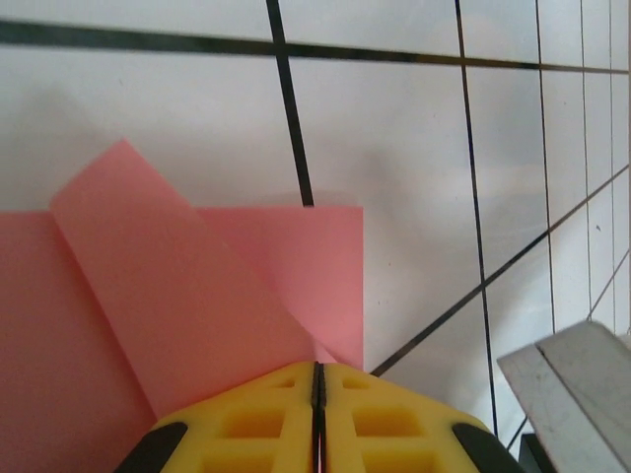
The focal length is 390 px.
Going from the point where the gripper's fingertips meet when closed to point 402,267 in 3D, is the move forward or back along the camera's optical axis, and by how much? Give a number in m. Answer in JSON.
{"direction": "forward", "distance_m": 0.043}

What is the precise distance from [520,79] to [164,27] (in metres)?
0.196

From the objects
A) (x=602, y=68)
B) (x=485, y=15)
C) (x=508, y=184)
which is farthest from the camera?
(x=602, y=68)

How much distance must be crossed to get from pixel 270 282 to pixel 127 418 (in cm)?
4.1

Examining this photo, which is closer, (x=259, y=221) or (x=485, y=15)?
(x=259, y=221)

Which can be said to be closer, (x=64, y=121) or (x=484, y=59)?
(x=64, y=121)

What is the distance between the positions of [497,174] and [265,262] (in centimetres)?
14.4

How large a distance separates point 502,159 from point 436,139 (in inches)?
2.51

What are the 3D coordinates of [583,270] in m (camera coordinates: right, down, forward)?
(0.219, 0.026, 0.313)

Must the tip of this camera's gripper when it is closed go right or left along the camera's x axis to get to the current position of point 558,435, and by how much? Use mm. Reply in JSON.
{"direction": "right", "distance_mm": 43}

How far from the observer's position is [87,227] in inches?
2.66

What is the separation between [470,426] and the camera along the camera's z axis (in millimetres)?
62

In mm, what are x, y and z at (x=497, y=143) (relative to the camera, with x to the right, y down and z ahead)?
(89, -46, 189)

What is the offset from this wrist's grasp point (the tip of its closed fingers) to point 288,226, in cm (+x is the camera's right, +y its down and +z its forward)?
(-0.8, -3.7, 0.5)

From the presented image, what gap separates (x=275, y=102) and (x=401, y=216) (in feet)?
0.201

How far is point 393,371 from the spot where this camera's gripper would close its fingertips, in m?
0.051

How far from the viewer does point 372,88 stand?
0.401ft

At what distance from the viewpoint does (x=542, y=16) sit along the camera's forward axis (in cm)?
22.8

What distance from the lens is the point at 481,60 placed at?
0.573ft

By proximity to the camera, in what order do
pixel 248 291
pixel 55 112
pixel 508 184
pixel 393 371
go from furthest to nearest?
pixel 508 184
pixel 393 371
pixel 248 291
pixel 55 112

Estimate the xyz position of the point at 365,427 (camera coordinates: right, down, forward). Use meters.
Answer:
(0.009, 0.035, 0.071)

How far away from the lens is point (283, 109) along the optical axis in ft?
0.323

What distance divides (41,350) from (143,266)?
2.1cm

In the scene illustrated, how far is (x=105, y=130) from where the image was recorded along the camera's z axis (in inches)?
2.78

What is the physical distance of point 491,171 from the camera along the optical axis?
18.5cm

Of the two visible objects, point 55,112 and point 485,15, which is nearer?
point 55,112

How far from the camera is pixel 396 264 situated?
0.440 ft
